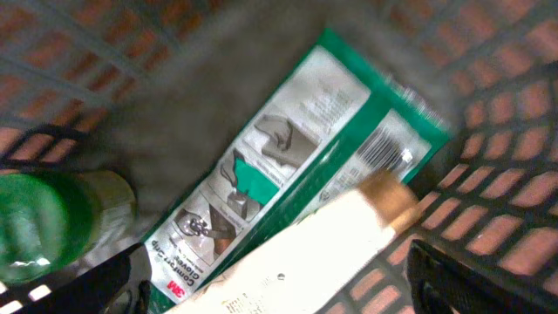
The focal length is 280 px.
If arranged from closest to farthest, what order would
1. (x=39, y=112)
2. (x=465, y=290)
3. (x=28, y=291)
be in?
(x=465, y=290) → (x=39, y=112) → (x=28, y=291)

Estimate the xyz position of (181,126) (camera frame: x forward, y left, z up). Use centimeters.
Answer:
(26.5, 9.2, 2.9)

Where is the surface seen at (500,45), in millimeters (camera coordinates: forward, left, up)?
(176, -138, 70)

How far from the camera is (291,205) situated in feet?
0.84

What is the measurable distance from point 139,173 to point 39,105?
0.09 meters

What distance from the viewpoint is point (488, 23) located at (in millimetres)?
172

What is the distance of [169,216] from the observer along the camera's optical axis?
0.26 metres

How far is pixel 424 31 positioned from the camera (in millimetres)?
213

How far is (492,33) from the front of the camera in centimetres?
17.4

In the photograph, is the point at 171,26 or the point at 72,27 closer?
the point at 72,27

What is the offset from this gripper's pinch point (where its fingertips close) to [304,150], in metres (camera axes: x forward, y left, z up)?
(0.164, -0.024, 0.040)

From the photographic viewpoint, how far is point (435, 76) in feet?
0.77

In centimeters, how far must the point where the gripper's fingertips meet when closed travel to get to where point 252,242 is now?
17.0

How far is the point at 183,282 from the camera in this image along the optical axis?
0.26 metres

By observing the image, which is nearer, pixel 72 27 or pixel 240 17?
pixel 72 27

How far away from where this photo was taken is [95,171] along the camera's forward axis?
0.837 ft

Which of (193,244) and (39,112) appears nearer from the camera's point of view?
(39,112)

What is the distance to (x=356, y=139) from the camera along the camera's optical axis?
0.26m

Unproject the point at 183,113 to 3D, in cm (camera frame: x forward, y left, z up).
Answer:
(26.5, 9.0, 4.1)

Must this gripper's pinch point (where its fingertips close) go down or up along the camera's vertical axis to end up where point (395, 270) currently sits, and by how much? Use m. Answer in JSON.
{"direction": "down", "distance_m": 0.051}

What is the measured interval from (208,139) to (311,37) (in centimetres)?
13.5

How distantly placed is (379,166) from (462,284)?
0.19 m

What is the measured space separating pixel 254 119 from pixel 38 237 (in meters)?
0.18

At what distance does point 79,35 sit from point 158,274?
8.08 inches

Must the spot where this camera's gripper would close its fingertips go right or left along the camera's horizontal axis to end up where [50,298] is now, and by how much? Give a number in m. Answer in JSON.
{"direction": "left", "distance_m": 0.048}

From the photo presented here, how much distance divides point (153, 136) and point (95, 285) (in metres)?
0.22

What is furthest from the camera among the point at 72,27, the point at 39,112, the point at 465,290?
the point at 39,112
